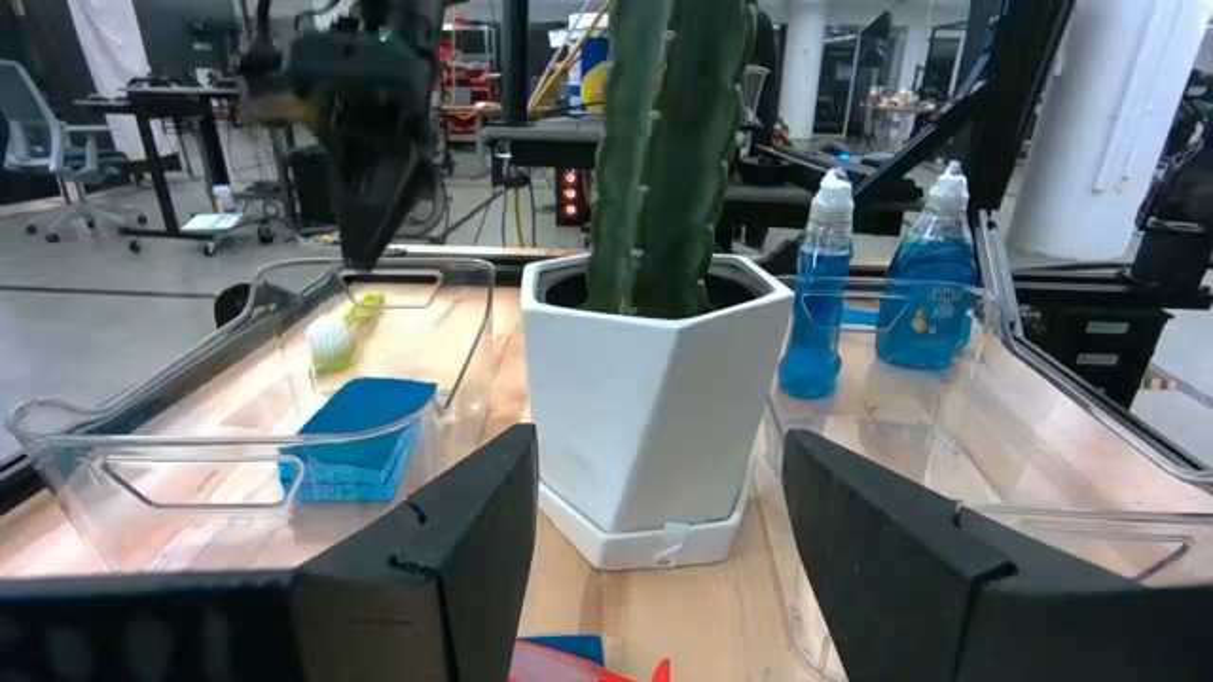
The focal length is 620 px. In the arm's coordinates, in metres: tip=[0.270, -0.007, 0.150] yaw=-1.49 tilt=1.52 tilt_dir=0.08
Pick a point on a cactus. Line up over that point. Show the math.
Cactus: at (679, 38)
Where the gripper would land: below the picture
Offset right in the picture ≈ 0.016 m
Offset up in the picture ≈ 0.182 m
Picture right, in the arm's axes = (cos(yaw), sin(yaw)) = (cos(-1.49), sin(-1.49)) = (0.081, -0.997)
Picture up, in the arm's axes = (-sin(yaw), cos(yaw)) = (0.997, 0.081)
Move = offset right × picture right + offset up × picture up = 0.016 × (0.081, -0.997) + 0.182 × (0.997, 0.081) = (0.183, -0.001) m
Goal = tip + move = (0.270, -0.007) + (0.183, -0.001) = (0.453, -0.008) m
Distance to move = √(0.183² + (-0.001)²) = 0.183 m
Lined up before the move (within 0.02 m)? 0.183 ≥ 0.02, so no
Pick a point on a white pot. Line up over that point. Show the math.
White pot: at (647, 387)
Where the gripper would land: below the picture
Offset right in the picture ≈ 0.008 m
Offset up in the picture ≈ 0.155 m
Picture right, in the arm's axes = (cos(yaw), sin(yaw)) = (cos(-1.49), sin(-1.49)) = (0.081, -0.997)
Picture up, in the arm's axes = (-sin(yaw), cos(yaw)) = (0.997, 0.081)
Move = offset right × picture right + offset up × picture up = 0.008 × (0.081, -0.997) + 0.155 × (0.997, 0.081) = (0.155, 0.005) m
Goal = tip + move = (0.270, -0.007) + (0.155, 0.005) = (0.425, -0.002) m
Distance to move = √(0.155² + 0.005²) = 0.155 m
Lined up before the move (within 0.02 m)? 0.155 ≥ 0.02, so no
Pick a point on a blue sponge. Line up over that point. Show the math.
Blue sponge: at (351, 470)
Where the gripper would land: below the picture
Offset right in the picture ≈ -0.155 m
Offset up in the picture ≈ 0.199 m
Picture right, in the arm's axes = (cos(yaw), sin(yaw)) = (cos(-1.49), sin(-1.49)) = (0.081, -0.997)
Picture up, in the arm's axes = (-sin(yaw), cos(yaw)) = (0.997, 0.081)
Move = offset right × picture right + offset up × picture up = -0.155 × (0.081, -0.997) + 0.199 × (0.997, 0.081) = (0.186, 0.171) m
Goal = tip + move = (0.270, -0.007) + (0.186, 0.171) = (0.456, 0.164) m
Distance to move = √(0.186² + 0.171²) = 0.253 m
Lined up before the move (within 0.02 m)? 0.253 ≥ 0.02, so no
